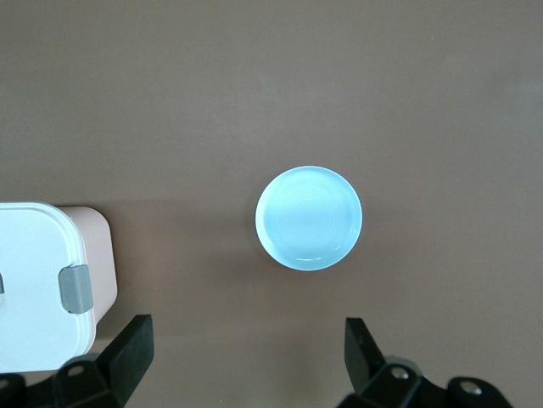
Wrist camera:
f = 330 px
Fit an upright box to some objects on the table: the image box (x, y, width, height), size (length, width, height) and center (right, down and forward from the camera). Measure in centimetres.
light blue plate: [255, 166, 107, 105], [17.9, 17.7, 1.7], [6.4, 2.5, 57.7] cm

